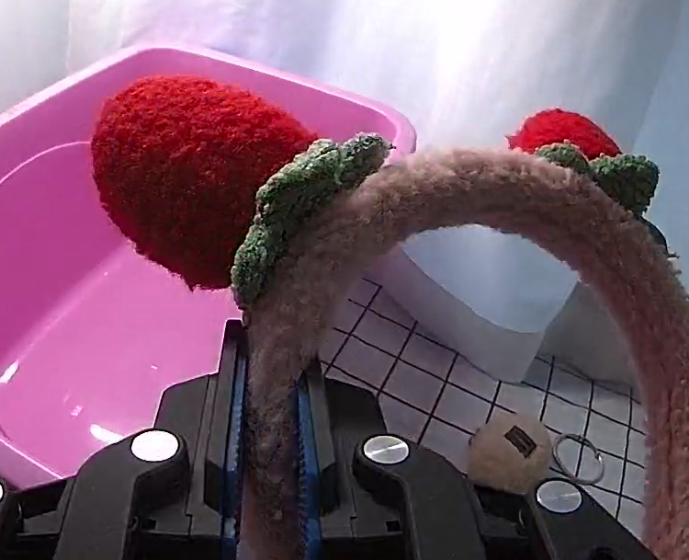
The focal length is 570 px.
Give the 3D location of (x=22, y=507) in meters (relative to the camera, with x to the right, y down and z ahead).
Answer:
(-0.045, 0.035, 0.068)

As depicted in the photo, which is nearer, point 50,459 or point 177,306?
point 50,459

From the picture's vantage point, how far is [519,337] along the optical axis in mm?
465

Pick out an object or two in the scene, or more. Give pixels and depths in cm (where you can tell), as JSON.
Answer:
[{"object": "large red strawberry", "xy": [192, 179], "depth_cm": 10.7}, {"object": "fuzzy pink headband", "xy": [592, 244]}]

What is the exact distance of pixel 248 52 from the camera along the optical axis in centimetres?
43.9

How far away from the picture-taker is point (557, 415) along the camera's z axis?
1.584 feet

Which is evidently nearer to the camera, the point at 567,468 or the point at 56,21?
the point at 567,468

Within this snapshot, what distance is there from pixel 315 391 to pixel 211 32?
41.1 cm

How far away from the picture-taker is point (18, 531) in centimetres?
6.3

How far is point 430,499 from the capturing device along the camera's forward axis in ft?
0.235

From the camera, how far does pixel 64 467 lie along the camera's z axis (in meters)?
0.345

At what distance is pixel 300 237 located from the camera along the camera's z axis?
0.105 meters

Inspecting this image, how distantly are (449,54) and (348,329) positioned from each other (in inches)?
9.83

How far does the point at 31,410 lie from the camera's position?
367mm

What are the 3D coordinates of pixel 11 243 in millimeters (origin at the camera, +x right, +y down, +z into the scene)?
(-238, -20, 356)

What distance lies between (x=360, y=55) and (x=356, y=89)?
0.102 feet

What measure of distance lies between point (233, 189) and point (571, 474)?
0.437m
